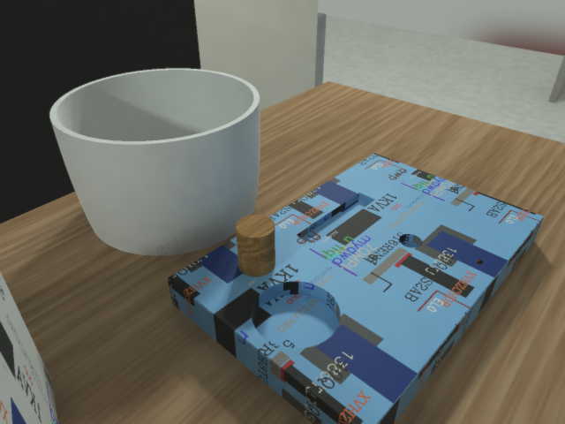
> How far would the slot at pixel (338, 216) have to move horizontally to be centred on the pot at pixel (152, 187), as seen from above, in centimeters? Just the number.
13.2
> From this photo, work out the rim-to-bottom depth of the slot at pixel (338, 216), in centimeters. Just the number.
0.6
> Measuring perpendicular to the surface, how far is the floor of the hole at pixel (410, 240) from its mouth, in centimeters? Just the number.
0.6
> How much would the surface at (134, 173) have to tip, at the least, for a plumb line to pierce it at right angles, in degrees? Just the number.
89
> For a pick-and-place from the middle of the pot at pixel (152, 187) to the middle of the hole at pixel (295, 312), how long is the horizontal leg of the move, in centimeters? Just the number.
16.3
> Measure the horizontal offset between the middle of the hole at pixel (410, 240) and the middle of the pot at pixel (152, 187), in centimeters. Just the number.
18.2
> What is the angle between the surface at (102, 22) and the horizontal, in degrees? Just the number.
90
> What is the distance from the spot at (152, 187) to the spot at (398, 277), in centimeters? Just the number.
15.4
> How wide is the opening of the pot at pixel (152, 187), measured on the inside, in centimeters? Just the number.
13.1
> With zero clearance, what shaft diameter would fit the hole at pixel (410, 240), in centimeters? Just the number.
1.4
